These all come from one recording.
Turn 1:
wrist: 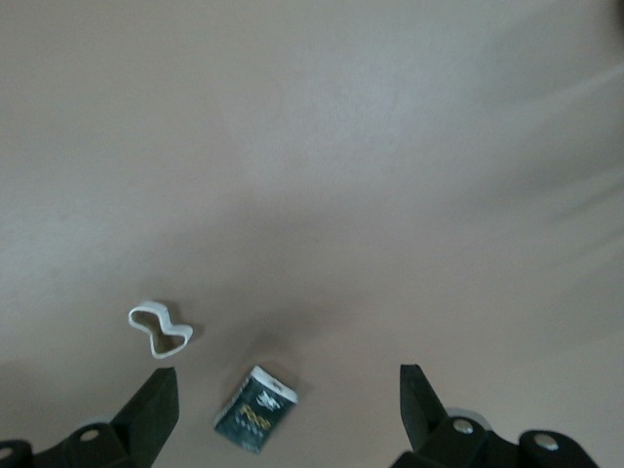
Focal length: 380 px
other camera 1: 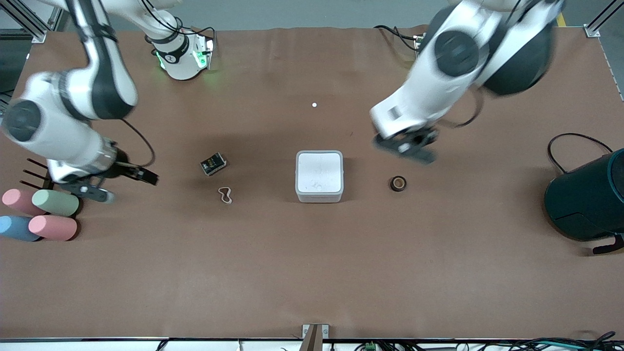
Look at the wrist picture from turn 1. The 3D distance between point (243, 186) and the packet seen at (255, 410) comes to 22.4 cm.
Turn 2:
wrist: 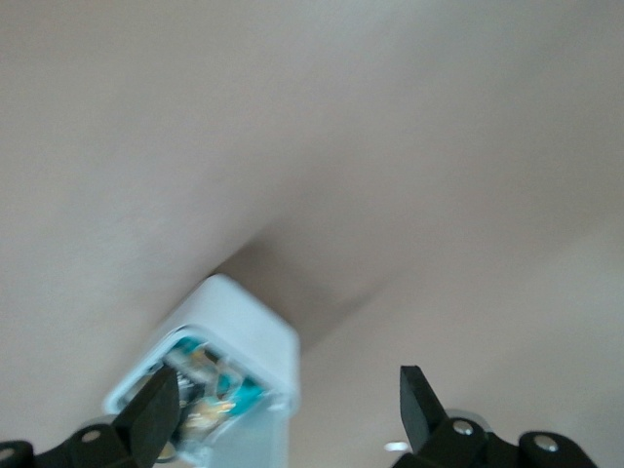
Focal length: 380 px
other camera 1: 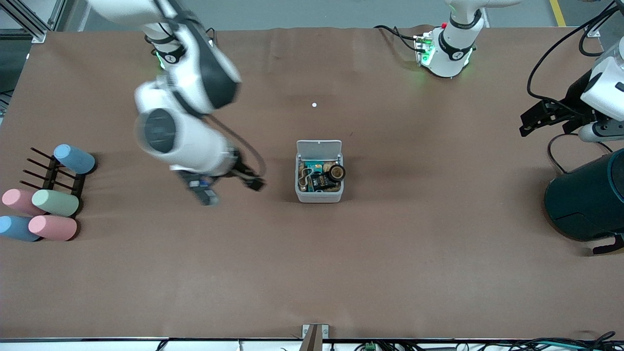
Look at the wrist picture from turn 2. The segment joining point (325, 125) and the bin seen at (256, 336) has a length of 23.3 cm.
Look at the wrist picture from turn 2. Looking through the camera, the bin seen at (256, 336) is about 39.9 cm away.
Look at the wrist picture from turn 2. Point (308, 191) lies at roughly 41.9 cm from the camera.
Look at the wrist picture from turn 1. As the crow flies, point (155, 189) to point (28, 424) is 28.7 cm.
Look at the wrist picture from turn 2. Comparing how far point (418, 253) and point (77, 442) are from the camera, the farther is point (418, 253).
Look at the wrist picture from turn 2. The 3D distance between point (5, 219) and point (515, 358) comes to 66.0 cm.
